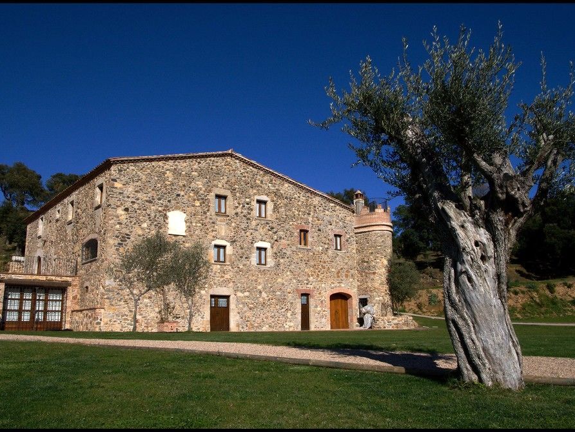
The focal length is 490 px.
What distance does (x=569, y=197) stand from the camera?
8655 mm

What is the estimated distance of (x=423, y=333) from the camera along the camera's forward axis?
20338 mm

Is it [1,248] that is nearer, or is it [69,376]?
[69,376]

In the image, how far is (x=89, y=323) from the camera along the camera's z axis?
21.5 meters

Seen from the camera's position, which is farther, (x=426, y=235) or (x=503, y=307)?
(x=426, y=235)

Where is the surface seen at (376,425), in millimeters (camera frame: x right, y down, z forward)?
(1006, 2361, 5548)

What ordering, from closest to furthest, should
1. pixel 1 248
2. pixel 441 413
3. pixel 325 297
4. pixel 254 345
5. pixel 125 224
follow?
pixel 441 413 < pixel 254 345 < pixel 125 224 < pixel 325 297 < pixel 1 248

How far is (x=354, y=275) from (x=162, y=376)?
2217 cm

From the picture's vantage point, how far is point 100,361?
31.9 feet

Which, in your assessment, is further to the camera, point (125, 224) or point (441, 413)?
point (125, 224)

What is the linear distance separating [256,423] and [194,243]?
748 inches

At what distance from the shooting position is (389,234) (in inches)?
1194

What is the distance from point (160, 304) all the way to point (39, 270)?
11.5 metres

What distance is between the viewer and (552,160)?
8050 mm

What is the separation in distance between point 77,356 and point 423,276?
4006 cm

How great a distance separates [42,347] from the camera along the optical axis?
11.8 metres

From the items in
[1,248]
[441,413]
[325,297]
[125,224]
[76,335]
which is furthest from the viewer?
[1,248]

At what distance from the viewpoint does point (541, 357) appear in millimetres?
10488

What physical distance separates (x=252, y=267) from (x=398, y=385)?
60.5 feet

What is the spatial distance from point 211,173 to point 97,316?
8729 millimetres

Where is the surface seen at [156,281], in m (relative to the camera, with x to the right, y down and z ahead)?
(-5.76, 2.87, 21.79)

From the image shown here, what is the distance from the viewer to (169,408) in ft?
20.6

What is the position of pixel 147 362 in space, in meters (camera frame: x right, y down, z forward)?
(-2.74, 2.88, 9.71)
